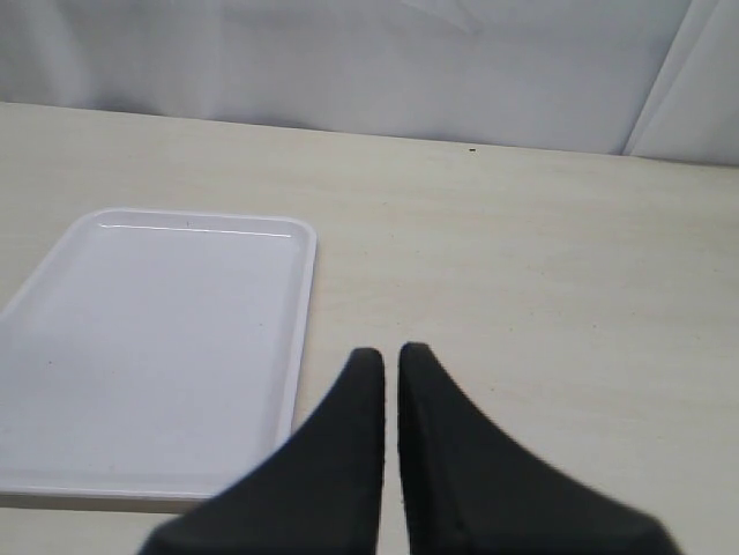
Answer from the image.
Q1. From the camera, how far is the spot at (498, 389)?
A1. around 14 in

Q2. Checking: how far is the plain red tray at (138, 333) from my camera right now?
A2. I can't find the plain red tray in this picture.

